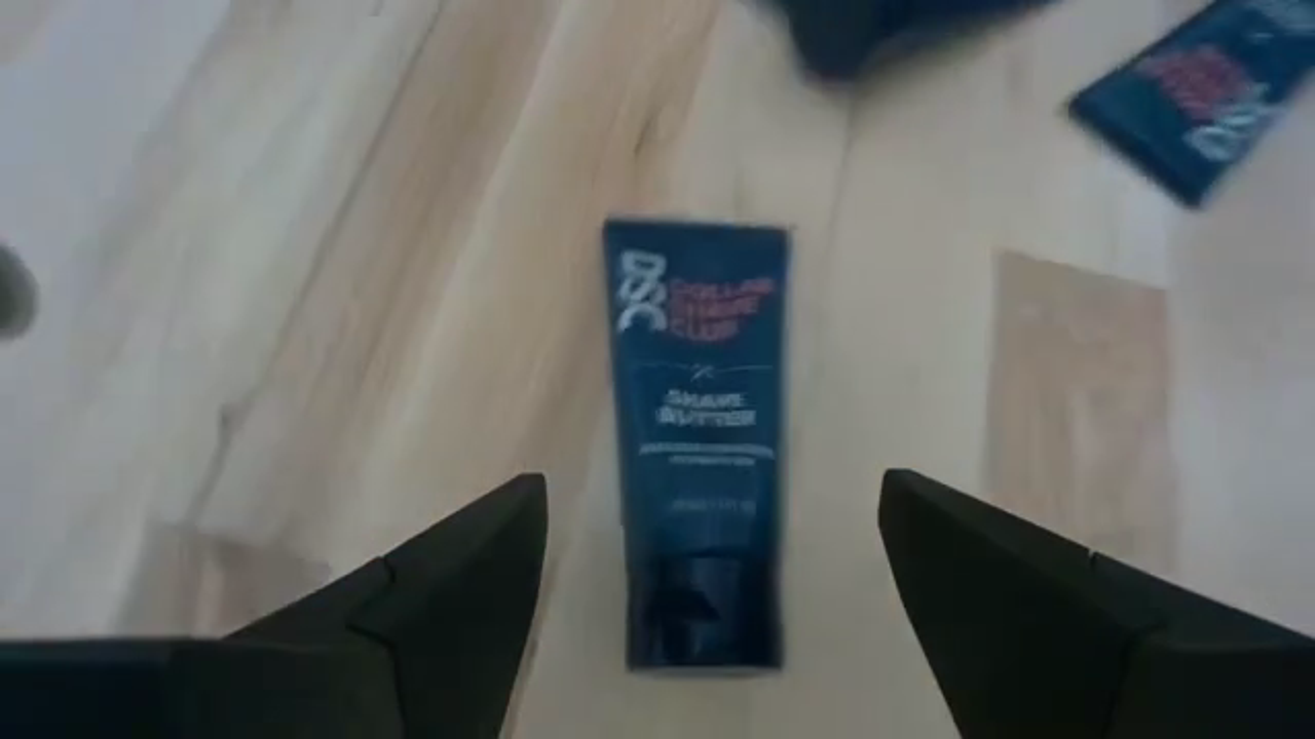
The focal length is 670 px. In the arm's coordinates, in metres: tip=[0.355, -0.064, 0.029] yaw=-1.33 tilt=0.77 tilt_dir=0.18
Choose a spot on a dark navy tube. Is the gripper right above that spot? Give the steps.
Dark navy tube: at (695, 274)
Going straight down, the gripper lands at: (714, 509)
Gap right in the picture ~ 0.000 m
Gap up in the picture ~ 0.057 m
Picture right, in the arm's axes = (cos(yaw), sin(yaw)) = (cos(-1.33), sin(-1.33)) = (0.238, -0.971)
Picture up, in the arm's axes = (-sin(yaw), cos(yaw)) = (0.971, 0.238)
Move = gap right * picture right + gap up * picture up = 0.000 * (0.238, -0.971) + 0.057 * (0.971, 0.238) = (0.055, 0.014) m
Target = tip + move = (0.355, -0.064) + (0.055, 0.014) = (0.410, -0.050) m
Distance to move = sqrt(0.055**2 + 0.014**2) = 0.057 m
Lined up (within 0.02 m)? 0.057 >= 0.02, so no
